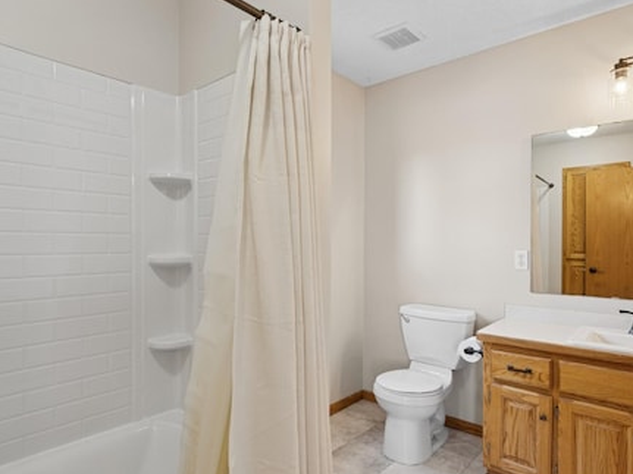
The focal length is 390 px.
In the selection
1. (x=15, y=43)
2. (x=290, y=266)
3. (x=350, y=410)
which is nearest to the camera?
(x=290, y=266)

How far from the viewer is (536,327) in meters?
2.32

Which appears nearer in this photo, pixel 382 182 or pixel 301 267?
pixel 301 267

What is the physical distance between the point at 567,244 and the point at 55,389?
278 centimetres

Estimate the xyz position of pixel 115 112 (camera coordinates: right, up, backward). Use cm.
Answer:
(-90, 55, -167)

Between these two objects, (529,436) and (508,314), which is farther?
(508,314)

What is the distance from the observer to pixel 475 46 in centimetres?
271

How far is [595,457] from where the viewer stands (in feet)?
6.31

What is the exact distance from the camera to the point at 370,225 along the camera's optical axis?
3.29 metres

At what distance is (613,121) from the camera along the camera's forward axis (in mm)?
2354

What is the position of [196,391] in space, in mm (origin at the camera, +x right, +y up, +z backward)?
(-389, -493, -1221)

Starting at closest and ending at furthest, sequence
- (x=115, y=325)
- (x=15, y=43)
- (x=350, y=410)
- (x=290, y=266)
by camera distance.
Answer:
(x=290, y=266) → (x=15, y=43) → (x=115, y=325) → (x=350, y=410)

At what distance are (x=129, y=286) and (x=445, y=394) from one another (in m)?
1.95

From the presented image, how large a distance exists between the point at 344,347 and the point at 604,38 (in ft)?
8.29

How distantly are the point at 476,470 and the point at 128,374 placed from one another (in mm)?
1997

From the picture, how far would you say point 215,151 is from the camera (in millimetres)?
1765

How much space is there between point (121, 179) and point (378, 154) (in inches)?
83.4

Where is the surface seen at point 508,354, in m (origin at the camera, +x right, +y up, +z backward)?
(0.99, -0.61, -2.15)

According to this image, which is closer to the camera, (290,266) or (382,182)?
(290,266)

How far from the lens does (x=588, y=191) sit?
2444 millimetres

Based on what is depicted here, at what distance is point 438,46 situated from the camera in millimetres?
2696

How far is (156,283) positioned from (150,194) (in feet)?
1.39

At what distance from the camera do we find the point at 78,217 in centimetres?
155
